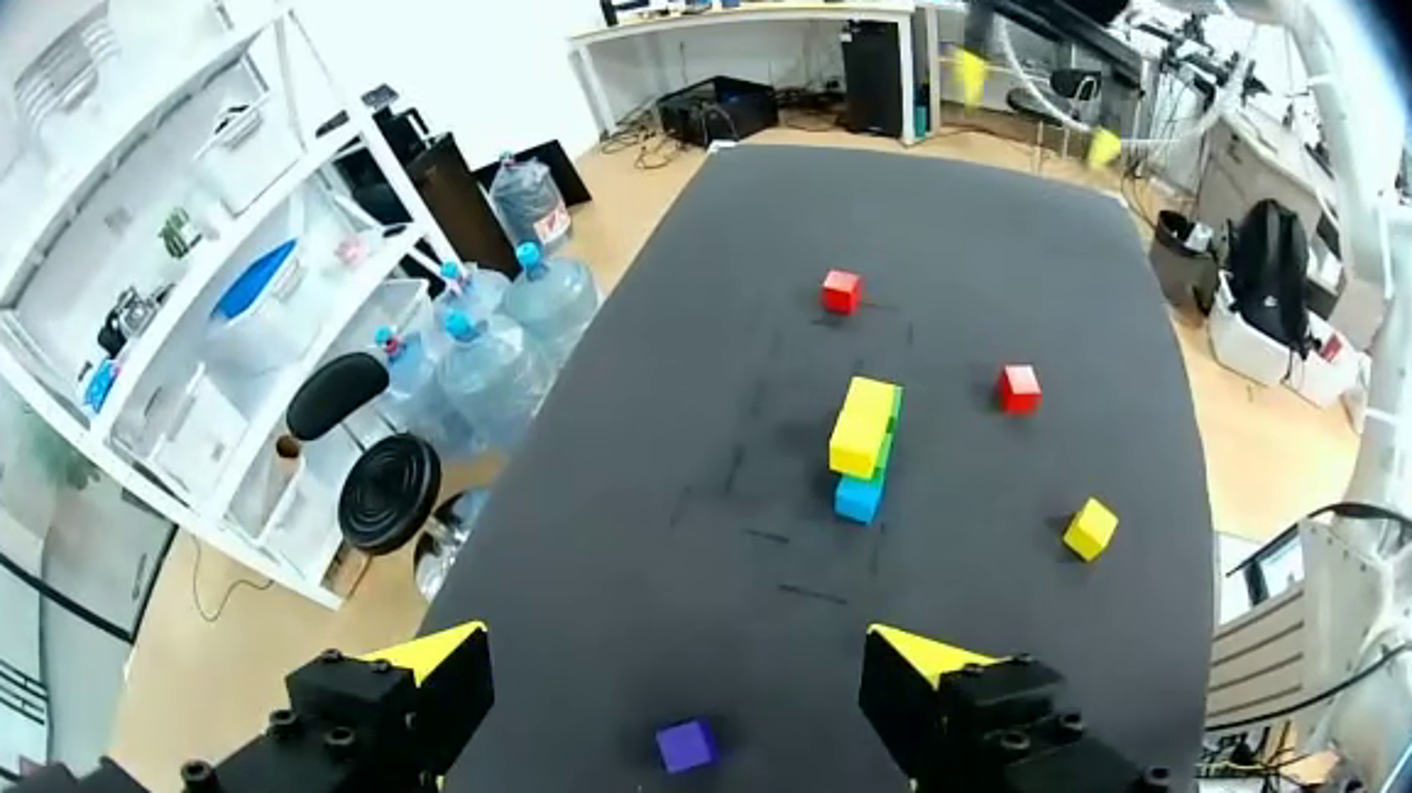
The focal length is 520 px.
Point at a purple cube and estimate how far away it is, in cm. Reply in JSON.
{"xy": [686, 745], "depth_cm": 29.1}
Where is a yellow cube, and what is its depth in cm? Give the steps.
Location: (860, 434)
Opposite edges: (846, 473), (866, 412)
Size in the image = sqrt((866 - 846)^2 + (473 - 412)^2) = 64 px
Real size ≈ 4.2 cm
Depth = focal length * real size / size in the image = 520 * 4.2 / 64 = 34.1 cm
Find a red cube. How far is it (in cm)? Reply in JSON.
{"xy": [843, 287], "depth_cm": 47.5}
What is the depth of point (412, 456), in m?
1.084
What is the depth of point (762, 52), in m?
2.385
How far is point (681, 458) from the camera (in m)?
0.449
